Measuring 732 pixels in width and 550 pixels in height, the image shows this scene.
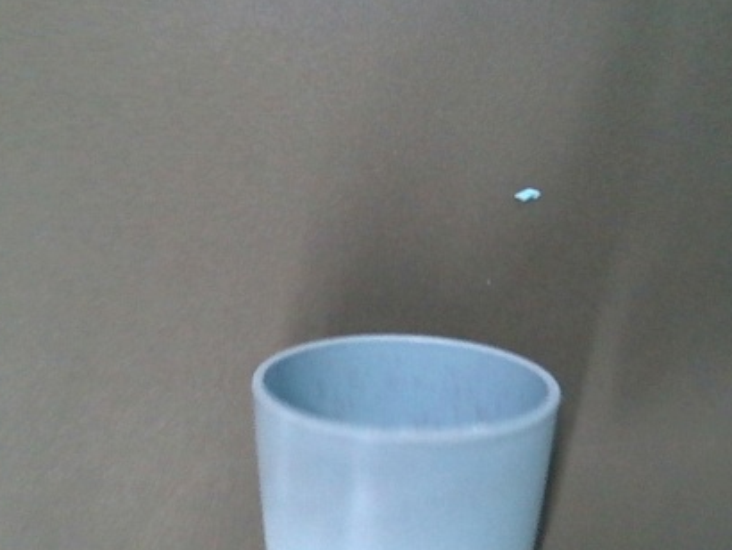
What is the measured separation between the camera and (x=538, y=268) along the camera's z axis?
21.3cm

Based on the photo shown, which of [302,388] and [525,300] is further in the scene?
[525,300]

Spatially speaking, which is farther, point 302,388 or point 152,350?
point 152,350

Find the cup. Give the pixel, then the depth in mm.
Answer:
[400,513], 146 mm

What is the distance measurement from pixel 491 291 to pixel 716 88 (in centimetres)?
8.9

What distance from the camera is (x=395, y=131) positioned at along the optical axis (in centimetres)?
21.2

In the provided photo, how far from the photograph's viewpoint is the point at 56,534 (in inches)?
8.83

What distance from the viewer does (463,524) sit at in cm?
15.1

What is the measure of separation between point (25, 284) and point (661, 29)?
0.208m

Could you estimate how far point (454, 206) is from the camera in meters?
0.213

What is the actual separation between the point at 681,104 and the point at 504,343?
0.088 metres

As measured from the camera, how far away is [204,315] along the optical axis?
21.8cm

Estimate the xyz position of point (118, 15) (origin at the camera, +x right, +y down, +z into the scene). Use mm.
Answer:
(-73, -76, 212)

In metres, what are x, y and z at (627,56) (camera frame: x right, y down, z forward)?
(0.077, -0.064, 0.208)

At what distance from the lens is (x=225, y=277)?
8.53 inches

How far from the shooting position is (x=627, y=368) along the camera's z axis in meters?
0.215

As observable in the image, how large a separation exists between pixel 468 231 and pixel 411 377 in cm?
4.8
